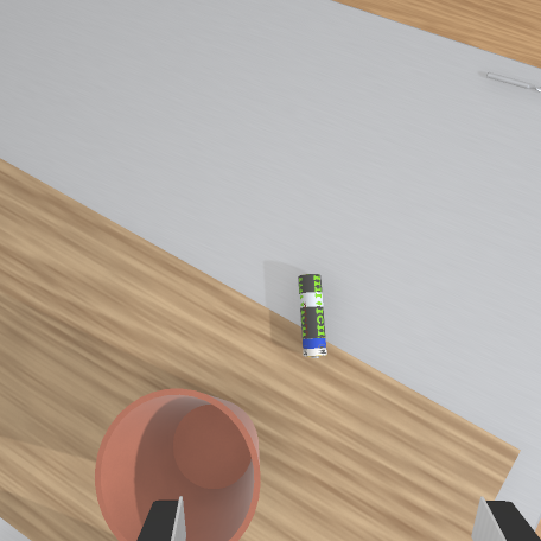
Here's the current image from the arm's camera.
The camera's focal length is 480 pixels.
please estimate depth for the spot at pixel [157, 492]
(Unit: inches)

10 inches.

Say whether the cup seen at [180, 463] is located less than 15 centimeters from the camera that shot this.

No.

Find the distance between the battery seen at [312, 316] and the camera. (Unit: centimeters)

29 centimeters.

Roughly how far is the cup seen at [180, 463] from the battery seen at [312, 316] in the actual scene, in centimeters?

12 centimeters.

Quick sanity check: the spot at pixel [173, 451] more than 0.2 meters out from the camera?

Yes.

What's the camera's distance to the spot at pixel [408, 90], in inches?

13 inches.

